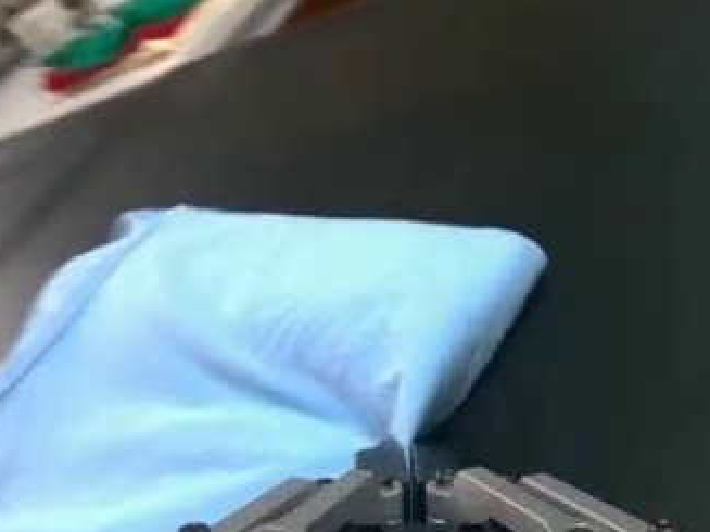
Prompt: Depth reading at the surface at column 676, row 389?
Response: Somewhere near 0.19 m.

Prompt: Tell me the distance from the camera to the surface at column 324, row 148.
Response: About 0.44 m from the camera.

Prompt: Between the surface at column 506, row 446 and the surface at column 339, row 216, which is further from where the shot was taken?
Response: Looks like the surface at column 339, row 216.

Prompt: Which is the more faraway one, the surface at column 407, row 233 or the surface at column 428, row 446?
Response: That would be the surface at column 407, row 233.

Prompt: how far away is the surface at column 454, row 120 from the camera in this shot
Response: I'd say 0.37 m.

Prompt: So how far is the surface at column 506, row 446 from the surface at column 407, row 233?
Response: Approximately 0.11 m.

